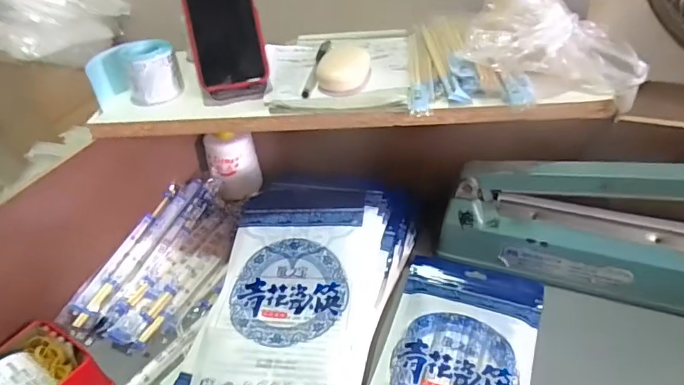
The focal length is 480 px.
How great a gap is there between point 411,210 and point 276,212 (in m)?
0.18

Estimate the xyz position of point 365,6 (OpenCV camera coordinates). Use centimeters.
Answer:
(6.2, -48.8, 126.3)

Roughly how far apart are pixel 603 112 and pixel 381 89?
22.7 cm

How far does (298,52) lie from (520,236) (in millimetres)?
355

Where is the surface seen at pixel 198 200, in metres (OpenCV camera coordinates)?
(-0.197, 0.011, 0.662)

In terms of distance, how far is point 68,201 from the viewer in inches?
20.52

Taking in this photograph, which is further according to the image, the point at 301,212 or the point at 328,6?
the point at 328,6

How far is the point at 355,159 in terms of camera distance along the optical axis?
30.65 inches

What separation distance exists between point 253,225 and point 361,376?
0.21 metres

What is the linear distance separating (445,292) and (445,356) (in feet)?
0.30

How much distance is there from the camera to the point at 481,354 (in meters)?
0.47

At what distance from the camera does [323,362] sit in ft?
1.49

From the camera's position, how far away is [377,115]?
0.51 m

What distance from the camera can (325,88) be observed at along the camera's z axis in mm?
544

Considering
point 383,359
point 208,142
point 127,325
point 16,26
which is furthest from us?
point 16,26

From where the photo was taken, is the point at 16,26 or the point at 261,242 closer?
the point at 261,242

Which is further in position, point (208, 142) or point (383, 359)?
point (208, 142)

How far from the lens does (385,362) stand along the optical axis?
480 mm

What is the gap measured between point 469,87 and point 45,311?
526 millimetres

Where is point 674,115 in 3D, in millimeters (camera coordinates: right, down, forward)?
(419, -97, 608)

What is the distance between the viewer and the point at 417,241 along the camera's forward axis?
628 mm

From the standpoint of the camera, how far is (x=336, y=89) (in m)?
0.54

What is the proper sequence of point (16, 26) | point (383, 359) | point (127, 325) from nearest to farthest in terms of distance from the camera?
point (383, 359) < point (127, 325) < point (16, 26)
